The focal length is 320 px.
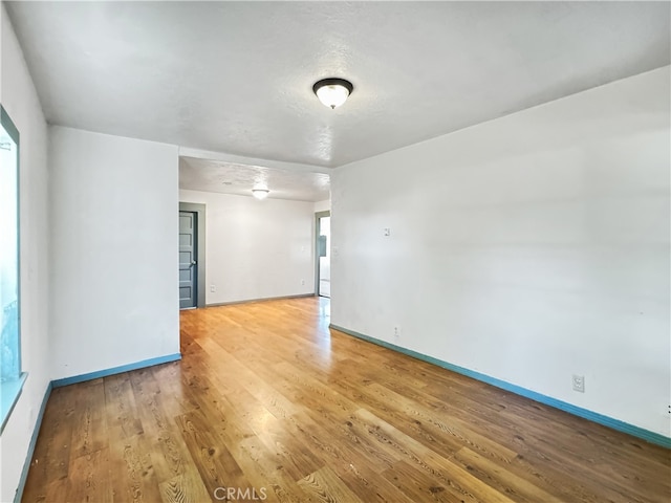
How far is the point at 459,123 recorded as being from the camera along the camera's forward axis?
2.96 metres

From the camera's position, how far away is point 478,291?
3.06m

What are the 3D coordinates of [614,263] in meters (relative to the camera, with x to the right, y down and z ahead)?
(1.96, 0.08, 2.26)

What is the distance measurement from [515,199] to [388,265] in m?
1.64

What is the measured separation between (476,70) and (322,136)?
1.65m

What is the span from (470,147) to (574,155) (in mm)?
876

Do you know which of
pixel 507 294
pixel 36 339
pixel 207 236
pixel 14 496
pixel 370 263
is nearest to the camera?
pixel 14 496

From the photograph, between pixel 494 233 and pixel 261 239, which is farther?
pixel 261 239

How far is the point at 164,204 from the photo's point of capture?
3516 millimetres

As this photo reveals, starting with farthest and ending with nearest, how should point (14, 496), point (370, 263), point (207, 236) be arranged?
point (207, 236)
point (370, 263)
point (14, 496)

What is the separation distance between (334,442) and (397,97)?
2.48 metres

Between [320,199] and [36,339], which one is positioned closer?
[36,339]

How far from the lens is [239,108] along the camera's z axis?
2.62 metres

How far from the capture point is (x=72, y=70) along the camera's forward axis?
2.01 metres

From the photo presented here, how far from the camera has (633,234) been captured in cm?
218

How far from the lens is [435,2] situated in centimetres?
147

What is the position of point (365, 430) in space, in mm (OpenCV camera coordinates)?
(209, 1249, 2244)

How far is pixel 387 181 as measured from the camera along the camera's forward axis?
13.1 ft

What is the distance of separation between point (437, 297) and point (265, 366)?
196 cm

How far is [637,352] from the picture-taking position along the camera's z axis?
217 cm

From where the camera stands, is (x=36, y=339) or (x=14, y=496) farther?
(x=36, y=339)

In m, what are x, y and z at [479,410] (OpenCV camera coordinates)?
(1.12, 1.24, 2.50)

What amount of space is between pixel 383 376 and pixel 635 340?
1.95m
